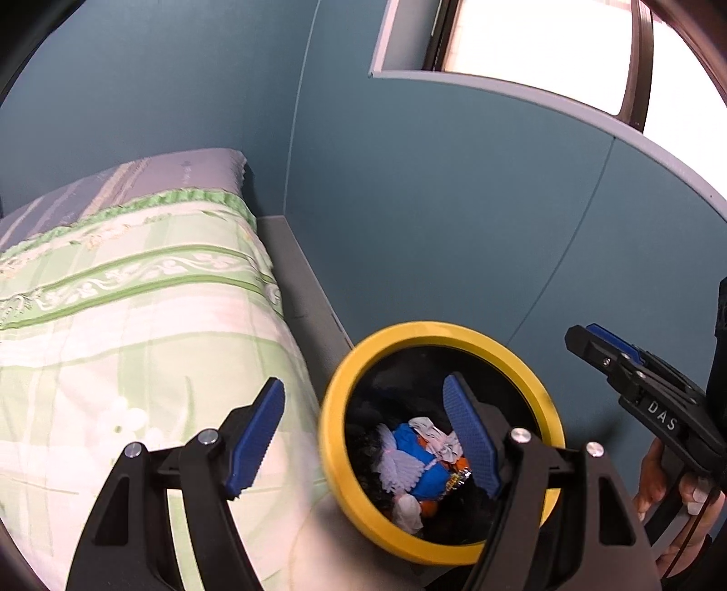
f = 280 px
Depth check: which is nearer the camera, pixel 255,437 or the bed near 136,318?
Pixel 255,437.
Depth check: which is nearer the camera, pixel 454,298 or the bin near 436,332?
The bin near 436,332.
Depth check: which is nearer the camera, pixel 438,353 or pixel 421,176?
Pixel 438,353.
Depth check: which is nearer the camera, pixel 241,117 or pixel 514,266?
Pixel 514,266.
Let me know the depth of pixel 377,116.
61.0 cm.
